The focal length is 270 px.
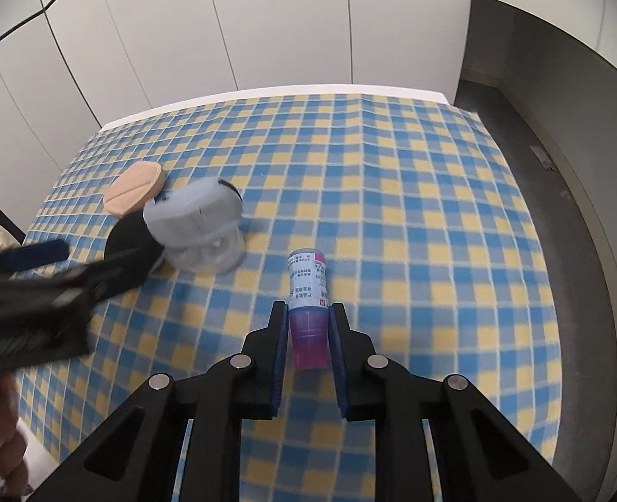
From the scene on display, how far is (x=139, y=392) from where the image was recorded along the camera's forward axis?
0.055 m

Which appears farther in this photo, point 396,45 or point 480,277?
point 396,45

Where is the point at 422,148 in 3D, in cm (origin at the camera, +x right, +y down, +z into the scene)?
(8.7, -7.7, 18.0)

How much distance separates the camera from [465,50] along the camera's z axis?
1.025m

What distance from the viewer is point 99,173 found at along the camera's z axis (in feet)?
0.718

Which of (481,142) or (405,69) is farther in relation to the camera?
(405,69)

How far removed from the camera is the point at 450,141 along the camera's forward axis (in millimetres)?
183

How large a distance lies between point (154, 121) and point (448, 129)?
317 mm

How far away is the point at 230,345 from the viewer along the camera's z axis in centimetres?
12.1

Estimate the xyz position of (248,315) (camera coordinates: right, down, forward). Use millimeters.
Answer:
(-30, 32, 129)

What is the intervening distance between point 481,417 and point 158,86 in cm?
134.7

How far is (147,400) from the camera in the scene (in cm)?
5.3

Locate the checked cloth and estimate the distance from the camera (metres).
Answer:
[411, 212], 0.151 metres

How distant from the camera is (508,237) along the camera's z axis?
13.5 centimetres

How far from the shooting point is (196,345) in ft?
0.400

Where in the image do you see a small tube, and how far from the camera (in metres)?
[306,290], 0.118 metres

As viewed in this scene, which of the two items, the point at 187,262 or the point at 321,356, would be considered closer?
the point at 321,356

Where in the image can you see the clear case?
(198,229)

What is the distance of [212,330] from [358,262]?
8.2 centimetres

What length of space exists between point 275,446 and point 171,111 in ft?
1.114
